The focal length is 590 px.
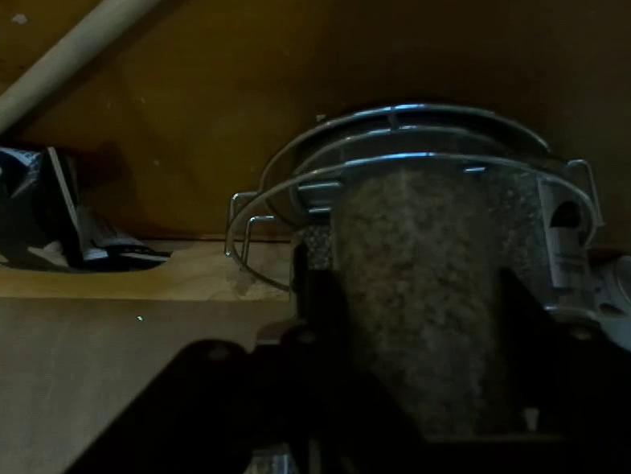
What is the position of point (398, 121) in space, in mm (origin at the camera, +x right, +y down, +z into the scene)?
(34, -48, 244)

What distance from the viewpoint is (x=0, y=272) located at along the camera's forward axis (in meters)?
0.376

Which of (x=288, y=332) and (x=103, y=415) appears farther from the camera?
(x=103, y=415)

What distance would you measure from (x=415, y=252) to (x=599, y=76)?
14.4cm

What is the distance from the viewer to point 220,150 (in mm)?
303

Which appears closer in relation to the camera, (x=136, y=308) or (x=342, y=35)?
(x=342, y=35)

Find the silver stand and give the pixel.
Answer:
(297,188)

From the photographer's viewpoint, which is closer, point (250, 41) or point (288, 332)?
point (288, 332)

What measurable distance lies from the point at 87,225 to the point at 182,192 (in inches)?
2.26

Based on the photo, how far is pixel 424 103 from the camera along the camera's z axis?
0.239 meters

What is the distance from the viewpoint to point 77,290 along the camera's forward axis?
375 millimetres

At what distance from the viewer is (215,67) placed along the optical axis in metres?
0.246

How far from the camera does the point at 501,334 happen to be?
0.500 feet

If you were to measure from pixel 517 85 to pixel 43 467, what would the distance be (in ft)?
1.057

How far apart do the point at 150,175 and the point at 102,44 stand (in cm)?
11.3

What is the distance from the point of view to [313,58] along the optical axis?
0.240 metres

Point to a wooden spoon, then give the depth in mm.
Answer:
(111, 33), 214 mm

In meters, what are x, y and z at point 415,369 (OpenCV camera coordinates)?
(0.025, 0.033, 0.146)

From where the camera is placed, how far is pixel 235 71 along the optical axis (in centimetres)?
24.8
